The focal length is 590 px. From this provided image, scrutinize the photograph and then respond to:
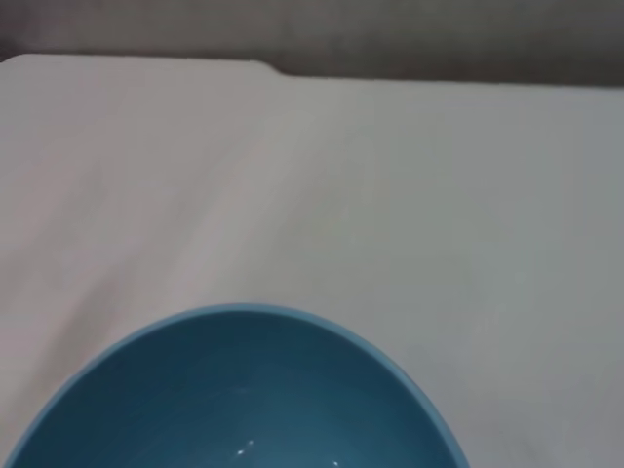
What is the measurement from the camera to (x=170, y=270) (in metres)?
0.403

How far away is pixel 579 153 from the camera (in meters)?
0.405

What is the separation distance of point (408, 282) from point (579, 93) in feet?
0.710

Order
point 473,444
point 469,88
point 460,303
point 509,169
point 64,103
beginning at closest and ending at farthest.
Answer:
point 473,444 < point 460,303 < point 509,169 < point 469,88 < point 64,103

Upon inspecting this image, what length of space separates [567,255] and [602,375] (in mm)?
78

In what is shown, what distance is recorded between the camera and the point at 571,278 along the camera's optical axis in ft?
1.106

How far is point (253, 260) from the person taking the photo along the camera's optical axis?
394 millimetres

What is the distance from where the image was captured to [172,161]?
49.7 centimetres

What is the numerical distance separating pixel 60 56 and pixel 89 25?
86 mm

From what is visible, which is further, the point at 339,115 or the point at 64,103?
the point at 64,103

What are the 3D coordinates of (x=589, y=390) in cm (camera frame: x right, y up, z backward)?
(13.2, -7.6, -29.2)

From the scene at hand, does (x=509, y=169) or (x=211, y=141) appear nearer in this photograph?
(x=509, y=169)

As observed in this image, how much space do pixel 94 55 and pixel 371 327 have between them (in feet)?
1.770

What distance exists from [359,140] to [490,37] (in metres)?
0.143

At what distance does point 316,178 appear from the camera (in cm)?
44.2

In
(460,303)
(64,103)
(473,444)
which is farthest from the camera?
(64,103)

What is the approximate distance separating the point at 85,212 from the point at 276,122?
0.564ft

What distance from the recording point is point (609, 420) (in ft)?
0.921

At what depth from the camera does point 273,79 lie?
0.564 m

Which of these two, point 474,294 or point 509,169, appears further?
point 509,169

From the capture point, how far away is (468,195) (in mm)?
397

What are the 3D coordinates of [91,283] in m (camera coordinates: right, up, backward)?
(-0.157, -0.033, -0.410)

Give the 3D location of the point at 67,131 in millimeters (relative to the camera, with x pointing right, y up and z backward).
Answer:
(-239, 100, -568)
